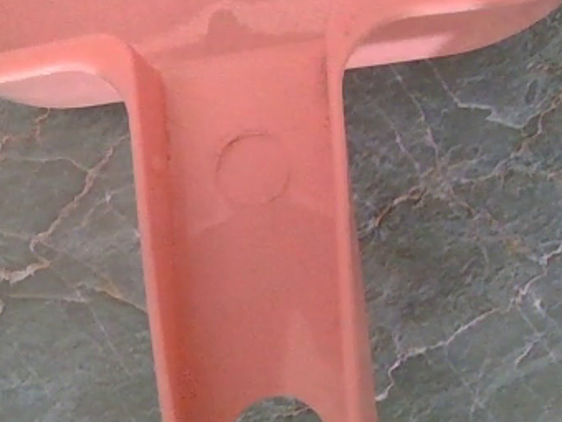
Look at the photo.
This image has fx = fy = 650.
[INFO] front-most of the spot at pixel (528, 42), the spot at pixel (227, 257): The spot at pixel (227, 257).
[INFO] distance camera to the spot at pixel (500, 311): 5in.
[INFO] distance between the spot at pixel (114, 65) and the spot at pixel (528, 42): 3in.
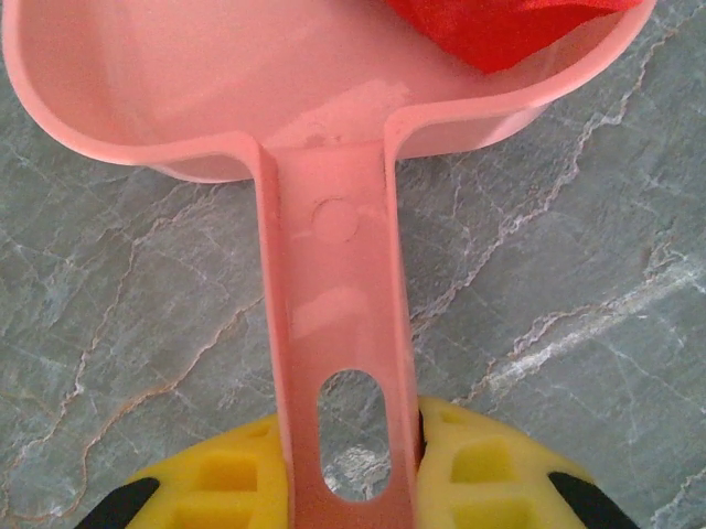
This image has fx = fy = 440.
[INFO] front-most of the spot at pixel (81, 272), the spot at pixel (509, 112): The spot at pixel (509, 112).
[INFO] distance camera to the spot at pixel (64, 131): 3in.
[INFO] distance between the spot at pixel (665, 363) and the spot at pixel (602, 445): 1in.
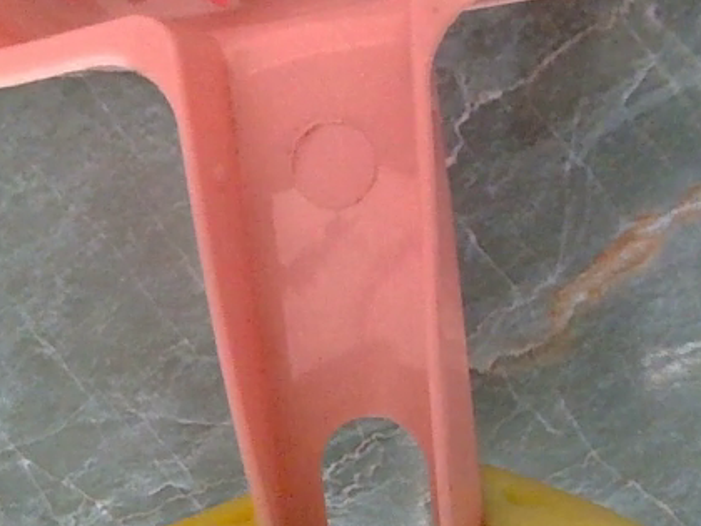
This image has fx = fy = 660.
[INFO] front-most of the spot at pixel (523, 378), the spot at pixel (386, 30): The spot at pixel (386, 30).
[INFO] distance camera to the spot at pixel (626, 111): 4in.
[INFO] distance between the spot at pixel (566, 107) and the spot at pixel (267, 29): 2in.
